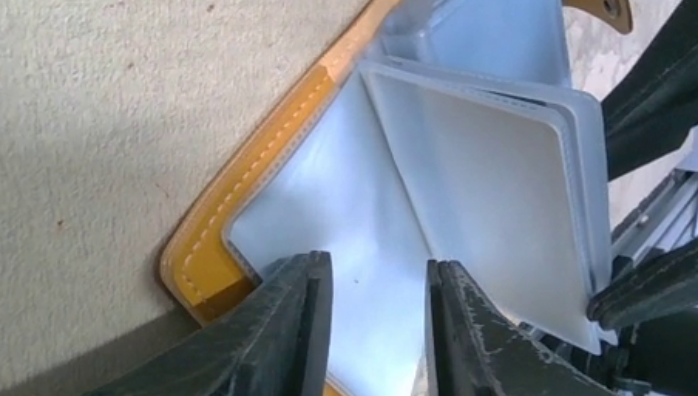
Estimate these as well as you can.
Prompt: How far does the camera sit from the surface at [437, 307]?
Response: Approx. 11.6 cm

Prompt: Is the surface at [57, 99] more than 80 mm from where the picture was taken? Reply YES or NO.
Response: YES

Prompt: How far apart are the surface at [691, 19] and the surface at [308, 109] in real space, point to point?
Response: Approx. 9.6 cm

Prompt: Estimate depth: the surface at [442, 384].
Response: Approx. 10.2 cm

